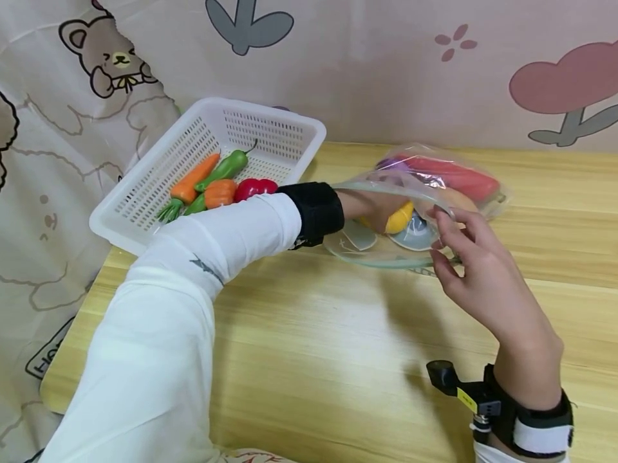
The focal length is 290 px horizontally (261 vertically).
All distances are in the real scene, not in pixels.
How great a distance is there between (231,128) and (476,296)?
0.522 metres

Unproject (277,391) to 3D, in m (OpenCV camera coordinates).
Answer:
(-0.044, 0.240, 0.396)

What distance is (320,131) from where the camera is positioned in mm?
484

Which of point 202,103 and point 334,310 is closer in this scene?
point 334,310

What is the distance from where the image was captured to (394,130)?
0.536m

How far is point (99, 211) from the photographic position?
0.432 metres

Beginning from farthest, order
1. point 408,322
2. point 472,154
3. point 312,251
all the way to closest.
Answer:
point 472,154
point 312,251
point 408,322

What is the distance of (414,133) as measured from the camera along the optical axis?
53.9 cm

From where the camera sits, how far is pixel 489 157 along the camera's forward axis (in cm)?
58.1

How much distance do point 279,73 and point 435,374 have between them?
49.5 cm

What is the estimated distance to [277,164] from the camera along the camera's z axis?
57.7 centimetres

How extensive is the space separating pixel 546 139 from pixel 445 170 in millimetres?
220

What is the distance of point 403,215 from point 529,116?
0.858 feet

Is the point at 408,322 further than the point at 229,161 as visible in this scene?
No

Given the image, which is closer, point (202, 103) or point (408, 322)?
point (408, 322)

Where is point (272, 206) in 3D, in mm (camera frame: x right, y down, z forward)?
(-35, -26, 273)

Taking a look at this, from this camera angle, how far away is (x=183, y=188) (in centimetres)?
52.5

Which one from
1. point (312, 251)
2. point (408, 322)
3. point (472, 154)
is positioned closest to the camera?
point (408, 322)

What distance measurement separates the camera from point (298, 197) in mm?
293

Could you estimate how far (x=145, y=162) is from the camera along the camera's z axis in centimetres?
47.5

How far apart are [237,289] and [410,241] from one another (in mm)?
295

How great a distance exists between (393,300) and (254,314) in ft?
0.697

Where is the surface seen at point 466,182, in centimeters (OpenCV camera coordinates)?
(23.5, -8.2, 46.5)
